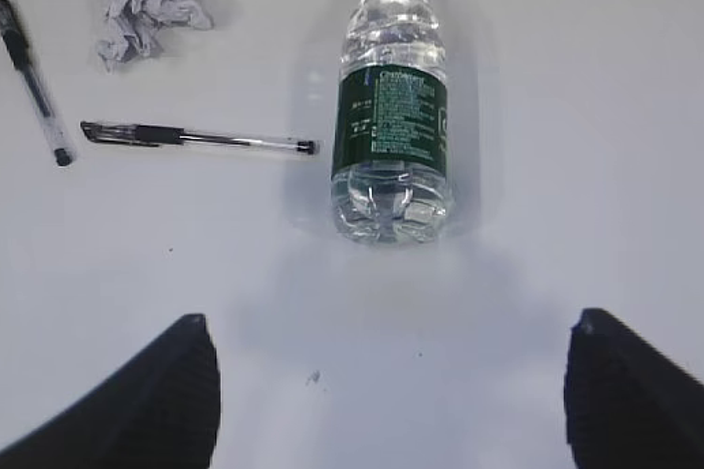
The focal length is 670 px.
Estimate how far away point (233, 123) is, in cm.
41.4
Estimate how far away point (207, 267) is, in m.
0.384
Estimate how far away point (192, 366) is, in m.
0.105
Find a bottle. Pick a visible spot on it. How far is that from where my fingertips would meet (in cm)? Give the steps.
Where the fingertips would meet: at (386, 331), depth ≈ 12.1 cm
Bottle: at (388, 182), depth ≈ 32.5 cm
Forward = object depth - fingertip depth = 32.5 - 12.1 = 20.4 cm
Right of the fingertips ≈ -0.1 cm
Down from the fingertips ≈ -3.0 cm
Total distance = √(forward² + right² + down²) = √(20.4² + (-0.1)² + (-3.0)²) = 20.6 cm
